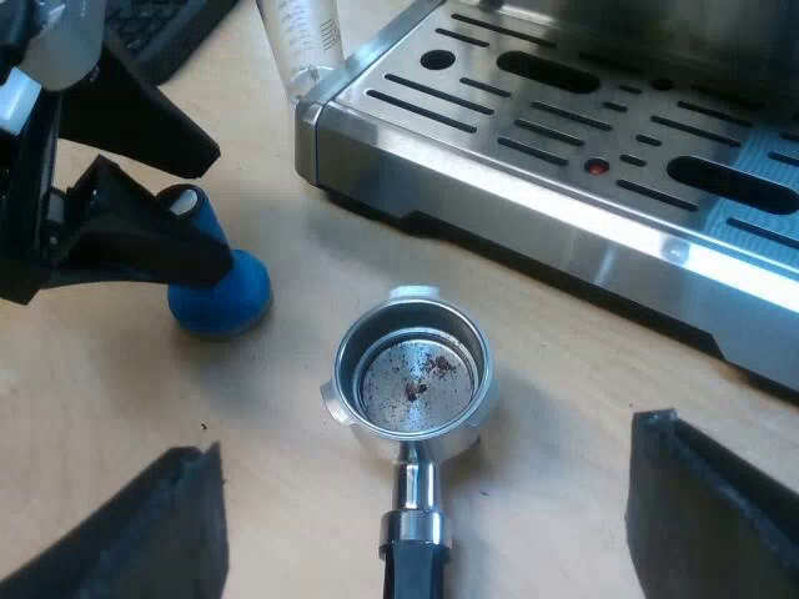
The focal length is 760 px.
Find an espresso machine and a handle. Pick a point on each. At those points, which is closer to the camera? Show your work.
Espresso machine: pixel (608, 140), depth ~ 35.4 cm
Handle: pixel (415, 562), depth ~ 26.3 cm
Compare the depths: 26.3 < 35.4
Closer to the camera: handle
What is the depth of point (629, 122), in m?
0.360
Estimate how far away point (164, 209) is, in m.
0.305
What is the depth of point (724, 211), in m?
0.317
